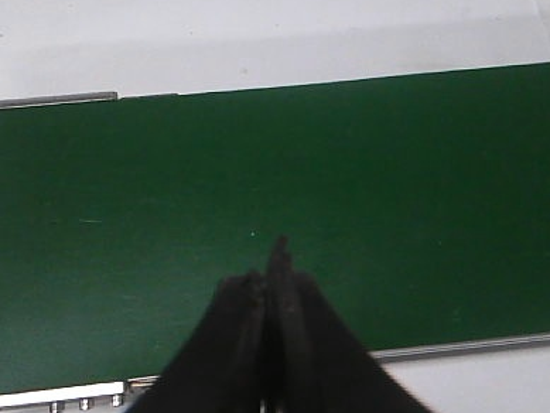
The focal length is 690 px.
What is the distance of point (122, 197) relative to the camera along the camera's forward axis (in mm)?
361

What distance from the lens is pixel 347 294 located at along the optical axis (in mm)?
350

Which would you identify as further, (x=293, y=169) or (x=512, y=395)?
(x=512, y=395)

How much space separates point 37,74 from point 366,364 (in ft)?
1.390

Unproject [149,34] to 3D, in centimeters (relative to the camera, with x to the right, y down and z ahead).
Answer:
(-8.6, -11.7, 46.7)

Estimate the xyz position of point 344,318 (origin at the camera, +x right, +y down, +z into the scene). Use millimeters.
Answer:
(34, 55, 346)

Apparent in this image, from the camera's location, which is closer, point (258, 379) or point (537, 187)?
point (258, 379)

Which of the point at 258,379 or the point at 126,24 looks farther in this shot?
the point at 126,24

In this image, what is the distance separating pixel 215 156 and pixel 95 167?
0.209 ft

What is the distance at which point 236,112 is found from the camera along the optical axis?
0.379 meters

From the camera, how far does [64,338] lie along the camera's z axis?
1.108 ft

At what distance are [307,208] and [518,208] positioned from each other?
11.0 centimetres

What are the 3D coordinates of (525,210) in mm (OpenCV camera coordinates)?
(131, 2, 367)

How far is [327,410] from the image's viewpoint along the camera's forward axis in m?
0.067

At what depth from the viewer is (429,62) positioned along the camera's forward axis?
471 millimetres

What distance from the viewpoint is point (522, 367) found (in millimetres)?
411

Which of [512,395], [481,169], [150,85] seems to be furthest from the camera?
[150,85]

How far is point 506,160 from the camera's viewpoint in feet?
1.234

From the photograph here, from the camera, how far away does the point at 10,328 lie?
0.338m

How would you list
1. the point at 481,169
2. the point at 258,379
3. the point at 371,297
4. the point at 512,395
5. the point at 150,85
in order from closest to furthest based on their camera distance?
the point at 258,379
the point at 371,297
the point at 481,169
the point at 512,395
the point at 150,85

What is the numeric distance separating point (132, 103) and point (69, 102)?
3.4cm

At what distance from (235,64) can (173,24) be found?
53 millimetres
